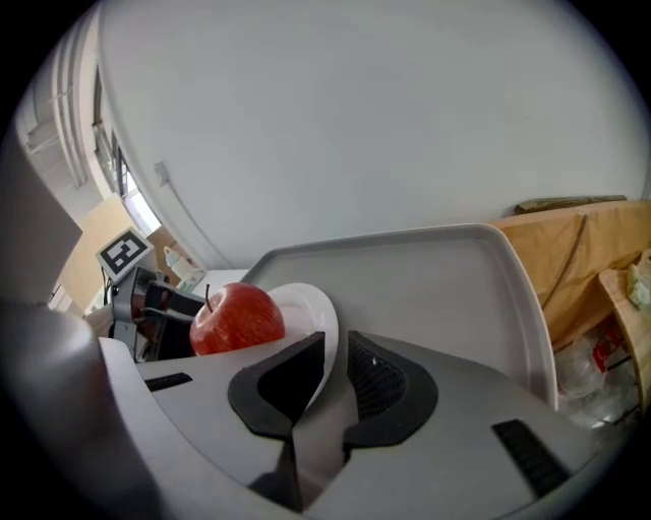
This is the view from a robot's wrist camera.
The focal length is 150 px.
Work out how far the tray near (x=449, y=274) is from the camera's viewpoint. Measure in inches. Answer in a sentence. The camera is 5.0 in from the tray near (x=449, y=274).
whats closer to the camera the spot at pixel (x=386, y=123) or the spot at pixel (x=335, y=166)
Answer in a sentence. The spot at pixel (x=386, y=123) sits closer.
Work out whether the spot at pixel (x=269, y=180) or the spot at pixel (x=426, y=173) is the more distant one. Tell me briefly. Probably the spot at pixel (x=269, y=180).
Estimate the distance that separates the tray near (x=449, y=274) and the spot at pixel (x=386, y=123). Measure in inches. Tell me briefly. Straight line: 10.3 in.
Does the spot at pixel (x=210, y=251) fall at a range of less than 10 in from the camera? Return a boolean. False
is the spot at pixel (x=371, y=157) further away than 20 in from cam
Return a boolean. False
I need the actual distance from the spot at pixel (x=426, y=173) to the spot at pixel (x=335, y=166), not the on-screen one. Measure in inches. Tell me briefly. roughly 7.1 in
distance camera the spot at pixel (x=228, y=177)
Measure in inches. Answer in a sentence. It's about 14.2 in away.
